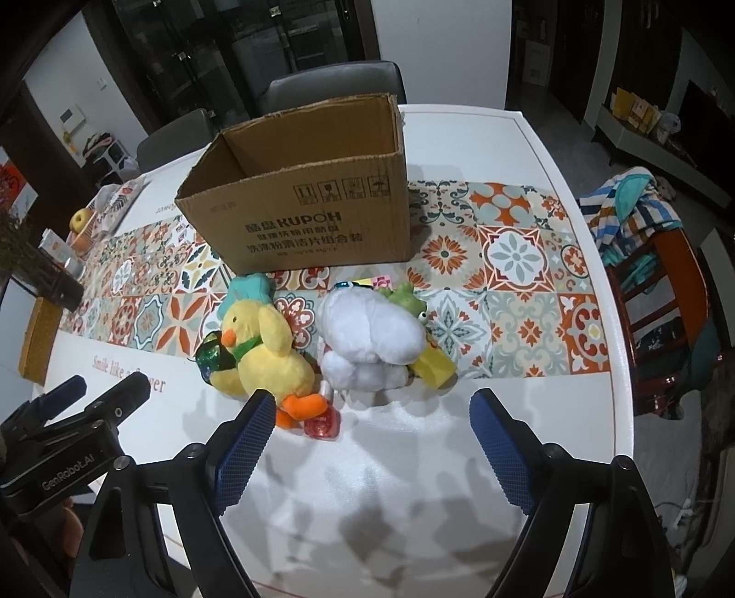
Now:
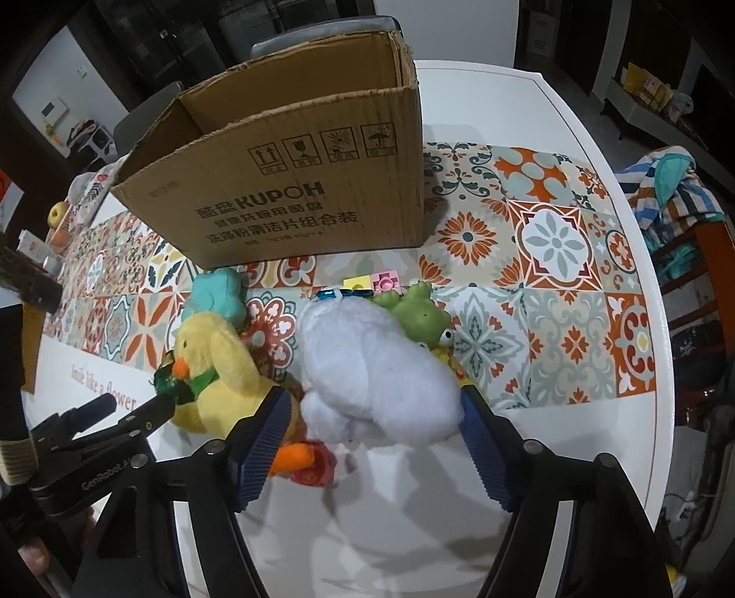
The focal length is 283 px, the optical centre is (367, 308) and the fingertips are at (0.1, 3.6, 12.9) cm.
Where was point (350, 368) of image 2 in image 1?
[358, 325]
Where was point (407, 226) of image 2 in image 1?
[398, 246]
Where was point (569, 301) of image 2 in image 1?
[525, 300]
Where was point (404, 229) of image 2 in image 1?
[396, 247]
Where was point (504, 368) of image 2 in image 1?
[471, 348]
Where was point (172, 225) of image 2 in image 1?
[222, 235]
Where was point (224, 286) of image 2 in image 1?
[258, 286]
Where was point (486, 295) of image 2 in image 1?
[457, 295]
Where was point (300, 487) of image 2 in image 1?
[312, 439]
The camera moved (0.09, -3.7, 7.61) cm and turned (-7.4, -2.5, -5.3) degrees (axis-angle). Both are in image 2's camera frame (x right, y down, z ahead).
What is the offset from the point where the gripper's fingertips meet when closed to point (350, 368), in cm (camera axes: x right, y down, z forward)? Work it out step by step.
Match in image 1: (358, 325)
Lens distortion: small
Without the rotation = (358, 325) rotated by (7.4, 2.5, 5.3) degrees = (371, 288)
Parallax in y = 288 - 368 = -80 px
Pixels from centre = 288 - 308 = -20 px
Depth = (focal length * move down - pixels from centre * move ahead) / parallax = (283 * (-3.7) - (-20) * 7.61) / (-80) = (-1047.1 - (-152.2)) / (-80) = -894.9 / (-80) = 11.2 cm
Right of the camera = (x - centre x) * depth / focal length = (350 - 367) * 11.2 / 283 = -0.7 cm
Down from the camera = (y - centre y) * depth / focal length = (368 - 308) * 11.2 / 283 = 2.4 cm
From the fingertips = (right, down, depth) - fingertips = (-0.7, 2.4, 11.2) - (0.1, 3.6, 12.9) = (-0.8, -1.2, -1.7) cm
Between the fingers? maybe
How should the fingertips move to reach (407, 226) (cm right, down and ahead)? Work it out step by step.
Match in image 1: (398, 246)
Lens distortion: too large to triangulate
Estimated depth: about 19.9 cm
Right of the camera: about 3.0 cm
Down from the camera: about -6.0 cm
From the fingertips = (right, down, depth) - fingertips = (3.0, -6.0, 19.9) - (0.1, 3.6, 12.9) = (2.9, -9.6, 7.0) cm
Between the fingers? no
